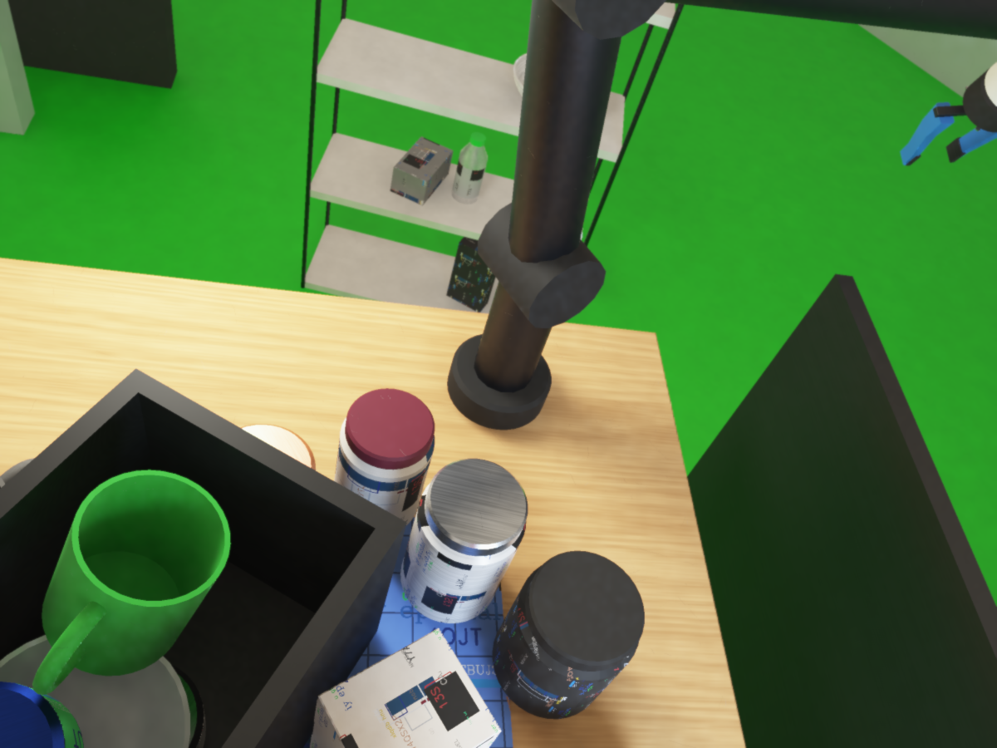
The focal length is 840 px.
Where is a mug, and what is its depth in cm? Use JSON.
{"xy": [136, 559], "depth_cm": 53.0}
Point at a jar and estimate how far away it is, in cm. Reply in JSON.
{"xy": [386, 450], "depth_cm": 60.1}
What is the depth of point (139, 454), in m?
0.564
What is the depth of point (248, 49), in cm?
241.9
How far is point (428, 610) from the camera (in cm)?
63.7
